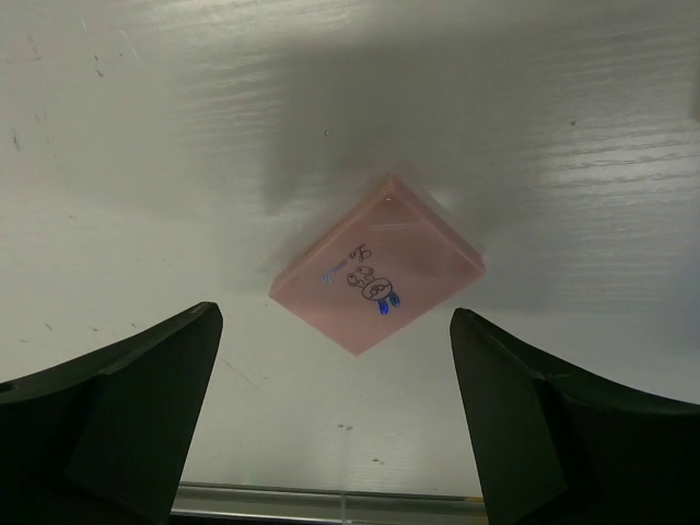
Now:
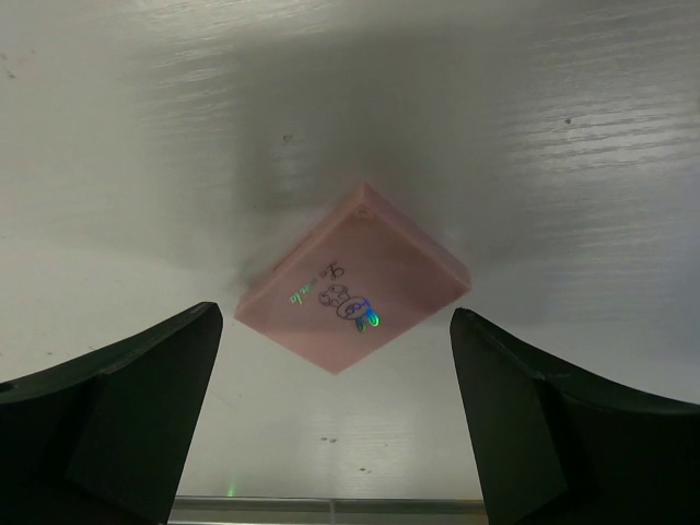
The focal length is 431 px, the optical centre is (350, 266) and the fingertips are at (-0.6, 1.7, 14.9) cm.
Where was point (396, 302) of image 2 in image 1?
[416, 285]
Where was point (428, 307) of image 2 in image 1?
[445, 291]
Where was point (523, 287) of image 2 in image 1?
[531, 275]
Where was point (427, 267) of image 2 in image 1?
[445, 251]
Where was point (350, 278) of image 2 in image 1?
[376, 260]
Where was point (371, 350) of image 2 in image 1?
[391, 332]
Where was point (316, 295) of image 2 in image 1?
[345, 276]
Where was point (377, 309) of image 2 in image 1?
[399, 291]
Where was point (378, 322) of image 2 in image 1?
[399, 303]
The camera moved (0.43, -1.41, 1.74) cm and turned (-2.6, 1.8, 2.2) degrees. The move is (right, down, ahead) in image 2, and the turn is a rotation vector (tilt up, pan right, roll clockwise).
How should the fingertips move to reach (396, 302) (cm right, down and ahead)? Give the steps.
Same point in image 1: (416, 285)
Lens distortion: small
With the camera's turn undone = (416, 285) rotated by (2.6, -1.8, -2.2) degrees = (402, 263)
Shift in y = 263 - 302 = -39 px
Pixels from centre = 263 - 266 = -3 px
Depth = (focal length · move down - pixels from centre · move ahead) / shift = (431 · (-1.41) - (-3) · 1.74) / (-39) = (-607.71 - (-5.22)) / (-39) = -602.49 / (-39) = 15.4 cm
Right of the camera = (x - centre x) · depth / focal length = (396 - 350) · 15.4 / 431 = 1.6 cm
Down from the camera = (y - centre y) · depth / focal length = (302 - 266) · 15.4 / 431 = 1.3 cm
From the fingertips = (right, down, depth) - fingertips = (1.6, 1.3, 15.4) - (-0.6, 1.7, 14.9) = (2.2, -0.4, 0.5) cm
Between the fingers? maybe
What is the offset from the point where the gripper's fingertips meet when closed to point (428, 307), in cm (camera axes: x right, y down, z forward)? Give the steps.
Same point in image 1: (445, 291)
Lens distortion: small
With the camera's turn undone = (445, 291) rotated by (2.6, -1.8, -2.2) degrees = (431, 268)
Shift in y = 268 - 307 = -39 px
Pixels from centre = 268 - 266 = 2 px
Depth = (focal length · move down - pixels from centre · move ahead) / shift = (431 · (-1.41) - 2 · 1.74) / (-39) = (-607.71 - 3.48) / (-39) = -611.19 / (-39) = 15.7 cm
Right of the camera = (x - centre x) · depth / focal length = (428 - 350) · 15.7 / 431 = 2.8 cm
Down from the camera = (y - centre y) · depth / focal length = (307 - 266) · 15.7 / 431 = 1.5 cm
From the fingertips = (right, down, depth) - fingertips = (2.8, 1.5, 15.7) - (-0.6, 1.7, 14.9) = (3.4, -0.2, 0.8) cm
Between the fingers? maybe
